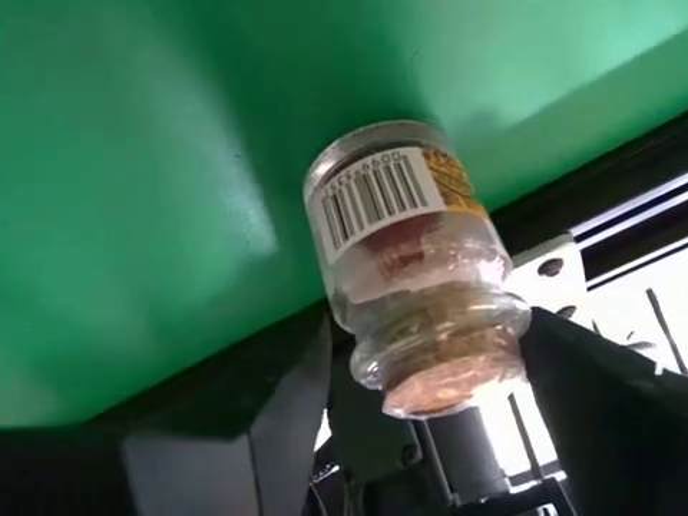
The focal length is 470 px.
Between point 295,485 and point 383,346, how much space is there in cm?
2.9

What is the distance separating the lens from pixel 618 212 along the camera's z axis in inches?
5.55

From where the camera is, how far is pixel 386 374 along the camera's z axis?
9.3cm

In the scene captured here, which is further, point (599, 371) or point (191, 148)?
point (191, 148)

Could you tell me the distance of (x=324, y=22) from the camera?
86mm

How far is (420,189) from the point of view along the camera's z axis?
0.331 ft

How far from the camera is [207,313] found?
0.533 feet

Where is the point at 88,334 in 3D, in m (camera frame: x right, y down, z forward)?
(-0.082, 0.025, 0.156)

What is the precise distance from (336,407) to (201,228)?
0.075m

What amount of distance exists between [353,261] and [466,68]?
1.99 inches

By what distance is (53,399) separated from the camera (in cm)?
19.1

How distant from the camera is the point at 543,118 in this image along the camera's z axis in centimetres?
12.2

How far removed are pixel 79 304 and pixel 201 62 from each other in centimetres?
8.9

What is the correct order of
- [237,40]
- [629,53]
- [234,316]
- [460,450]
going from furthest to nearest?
1. [234,316]
2. [460,450]
3. [629,53]
4. [237,40]

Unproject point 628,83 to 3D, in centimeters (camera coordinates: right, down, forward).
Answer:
(7.6, -4.7, 11.8)

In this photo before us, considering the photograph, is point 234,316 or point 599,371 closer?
point 599,371

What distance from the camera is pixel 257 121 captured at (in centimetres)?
10.1

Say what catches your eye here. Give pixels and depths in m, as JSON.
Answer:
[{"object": "brownish-topped jar", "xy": [414, 273], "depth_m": 0.094}]
